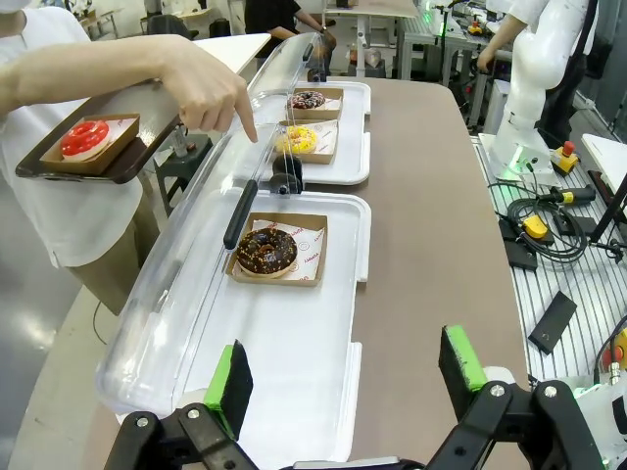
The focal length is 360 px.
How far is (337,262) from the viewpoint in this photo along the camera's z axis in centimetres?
55.0

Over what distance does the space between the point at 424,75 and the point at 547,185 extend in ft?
6.699

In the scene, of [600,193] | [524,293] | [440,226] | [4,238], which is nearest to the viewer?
[440,226]

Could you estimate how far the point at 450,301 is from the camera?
0.503 m

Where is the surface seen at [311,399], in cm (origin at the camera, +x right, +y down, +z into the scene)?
(-0.1, 19.9, 41.3)

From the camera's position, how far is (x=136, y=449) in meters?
0.076

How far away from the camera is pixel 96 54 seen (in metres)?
0.315

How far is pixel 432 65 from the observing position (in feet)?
7.995

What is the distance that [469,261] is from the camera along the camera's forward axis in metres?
0.550

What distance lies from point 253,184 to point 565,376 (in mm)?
650

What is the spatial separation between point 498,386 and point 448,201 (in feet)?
1.980

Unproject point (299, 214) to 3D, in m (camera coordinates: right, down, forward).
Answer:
(-0.021, -0.041, 0.584)

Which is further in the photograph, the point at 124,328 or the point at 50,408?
the point at 50,408

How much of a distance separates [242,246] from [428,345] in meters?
0.311

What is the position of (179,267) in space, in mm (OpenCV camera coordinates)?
(-135, 29, 345)

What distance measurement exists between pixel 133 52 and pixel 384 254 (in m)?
0.463

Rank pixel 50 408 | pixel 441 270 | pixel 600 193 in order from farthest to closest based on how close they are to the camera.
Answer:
pixel 50 408 > pixel 600 193 > pixel 441 270

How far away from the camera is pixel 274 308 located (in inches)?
19.82

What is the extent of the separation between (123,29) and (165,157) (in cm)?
447.7

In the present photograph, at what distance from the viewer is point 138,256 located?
91.0cm

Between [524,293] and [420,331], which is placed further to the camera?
[524,293]

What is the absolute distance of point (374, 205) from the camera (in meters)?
0.644

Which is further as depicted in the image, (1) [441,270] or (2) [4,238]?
(2) [4,238]
